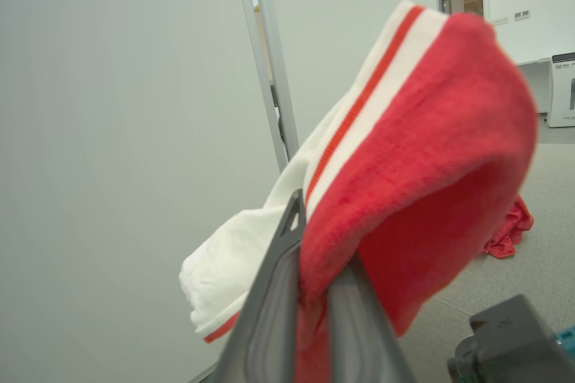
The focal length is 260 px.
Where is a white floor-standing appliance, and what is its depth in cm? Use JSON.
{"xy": [572, 65], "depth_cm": 240.8}
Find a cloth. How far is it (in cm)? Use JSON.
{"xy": [518, 222], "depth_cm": 46.1}
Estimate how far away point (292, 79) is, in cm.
72.4
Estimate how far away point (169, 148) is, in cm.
54.8
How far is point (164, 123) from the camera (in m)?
0.54
